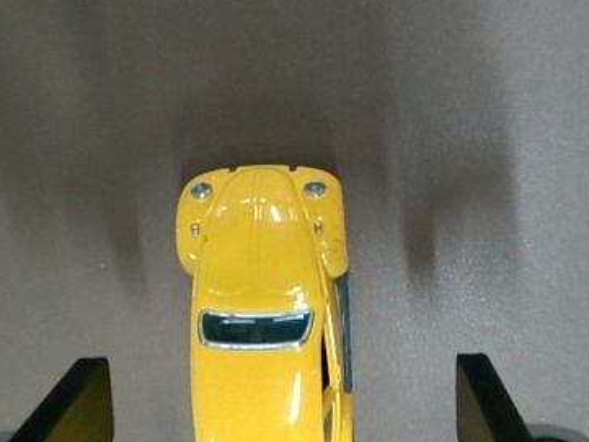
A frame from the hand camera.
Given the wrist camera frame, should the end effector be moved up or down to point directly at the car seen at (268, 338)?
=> up
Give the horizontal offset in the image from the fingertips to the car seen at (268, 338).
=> left 0.4 centimetres
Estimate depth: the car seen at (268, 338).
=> 15.3 centimetres
